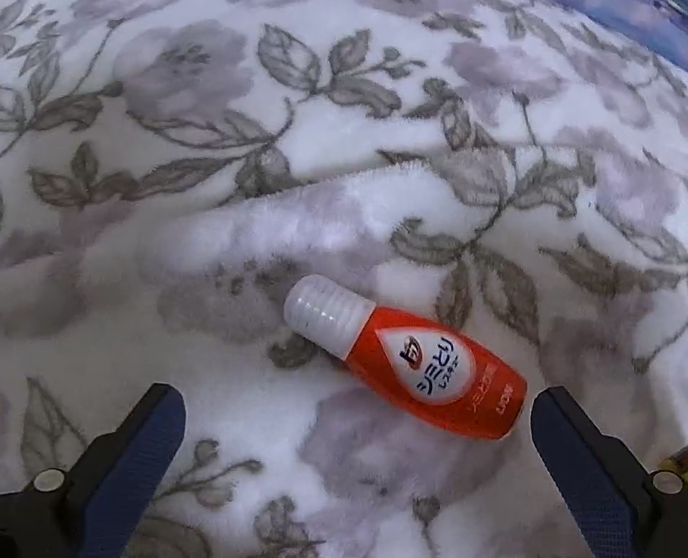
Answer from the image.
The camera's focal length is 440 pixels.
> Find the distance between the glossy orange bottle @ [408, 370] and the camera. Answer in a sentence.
From the viewpoint of this photo, the glossy orange bottle @ [408, 370] is 4.6 in away.
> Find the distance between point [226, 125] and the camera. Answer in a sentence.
From the viewpoint of this photo, point [226, 125] is 6.3 in away.
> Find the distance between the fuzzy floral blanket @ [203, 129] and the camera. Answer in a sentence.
From the viewpoint of this photo, the fuzzy floral blanket @ [203, 129] is 6.2 in away.
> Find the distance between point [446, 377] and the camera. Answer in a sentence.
From the viewpoint of this photo, point [446, 377] is 4.6 in away.
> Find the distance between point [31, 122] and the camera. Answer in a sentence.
From the viewpoint of this photo, point [31, 122] is 5.9 in away.
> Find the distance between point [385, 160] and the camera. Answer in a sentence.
From the viewpoint of this photo, point [385, 160] is 6.4 in away.
